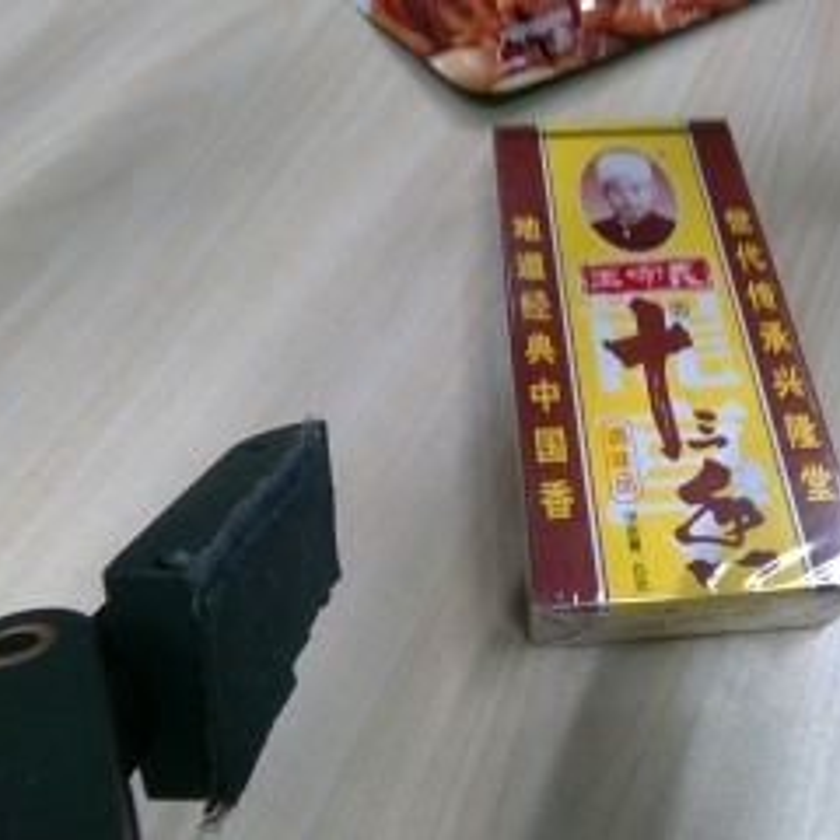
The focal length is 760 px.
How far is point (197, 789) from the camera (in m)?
0.07
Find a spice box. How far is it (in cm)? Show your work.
Position in the image: (673, 376)
Edge pixels: (514, 388), (804, 366)
Apparent size = √((804 - 514)² + (388 - 366)²) = 291 px
True size ≈ 5.7 cm
Depth = focal length · true size / apparent size = 760 · 5.7 / 291 = 14.9 cm
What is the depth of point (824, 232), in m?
0.20
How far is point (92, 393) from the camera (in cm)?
16.8
